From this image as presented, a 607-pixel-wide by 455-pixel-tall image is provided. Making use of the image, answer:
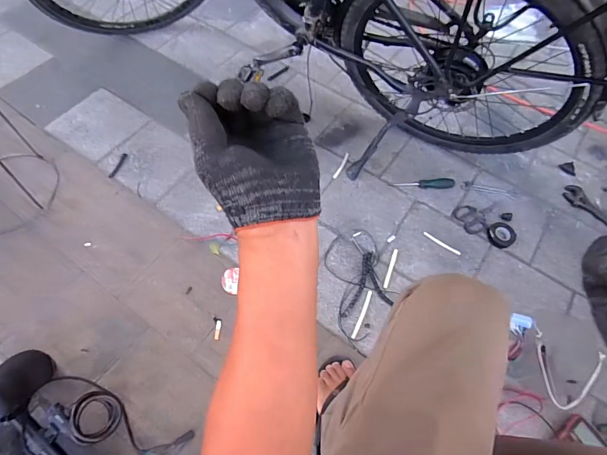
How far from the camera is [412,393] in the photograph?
1.400 feet

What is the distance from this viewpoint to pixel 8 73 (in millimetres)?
1293

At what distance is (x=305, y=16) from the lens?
1.016 metres

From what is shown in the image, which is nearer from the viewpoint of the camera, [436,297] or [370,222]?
[436,297]

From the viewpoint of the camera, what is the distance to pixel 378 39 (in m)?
1.004

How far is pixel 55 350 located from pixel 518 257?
1210 mm

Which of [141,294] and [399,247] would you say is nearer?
[141,294]

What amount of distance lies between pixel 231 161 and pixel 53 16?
138.8 cm

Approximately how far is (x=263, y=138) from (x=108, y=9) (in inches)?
54.30

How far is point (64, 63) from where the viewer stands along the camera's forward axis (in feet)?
4.334

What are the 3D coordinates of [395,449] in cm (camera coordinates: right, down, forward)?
(10.1, 24.4, 41.2)

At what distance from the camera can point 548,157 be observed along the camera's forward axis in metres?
1.208

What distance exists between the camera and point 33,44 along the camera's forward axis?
4.481ft

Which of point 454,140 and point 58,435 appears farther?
point 454,140

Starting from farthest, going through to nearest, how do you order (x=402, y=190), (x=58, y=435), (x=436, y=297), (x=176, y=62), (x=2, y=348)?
(x=176, y=62)
(x=402, y=190)
(x=2, y=348)
(x=58, y=435)
(x=436, y=297)

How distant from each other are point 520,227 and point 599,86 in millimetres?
437

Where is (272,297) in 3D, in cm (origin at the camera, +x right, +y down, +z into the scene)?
(-2.6, 5.9, 31.5)

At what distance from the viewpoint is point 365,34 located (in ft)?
3.291

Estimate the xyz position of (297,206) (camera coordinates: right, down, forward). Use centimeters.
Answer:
(-0.5, -1.7, 30.5)

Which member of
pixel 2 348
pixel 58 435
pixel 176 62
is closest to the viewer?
pixel 58 435

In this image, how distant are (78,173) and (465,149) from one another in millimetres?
1193

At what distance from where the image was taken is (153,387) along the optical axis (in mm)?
858

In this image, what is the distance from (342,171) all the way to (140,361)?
0.770m
